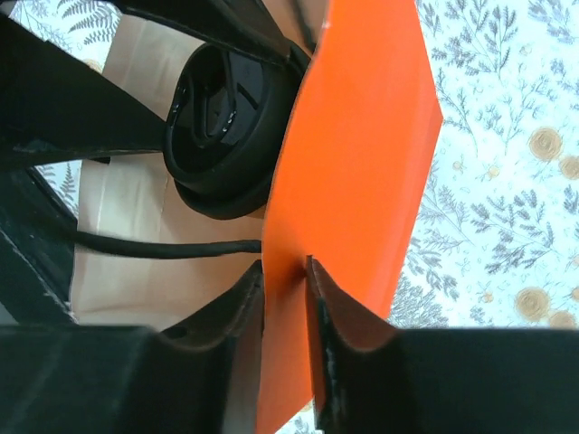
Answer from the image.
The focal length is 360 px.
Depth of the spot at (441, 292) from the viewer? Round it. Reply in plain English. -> Roughly 40 cm from the viewpoint.
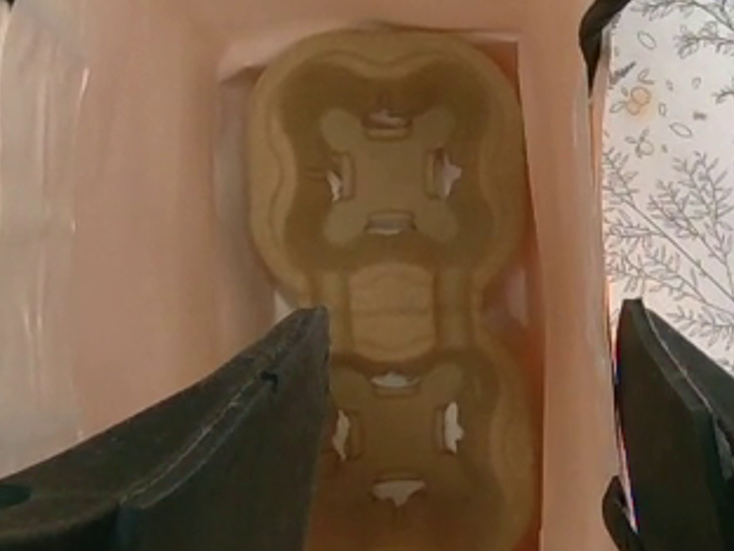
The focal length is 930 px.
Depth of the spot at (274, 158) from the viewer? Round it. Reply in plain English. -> Roughly 28 cm from the viewpoint.
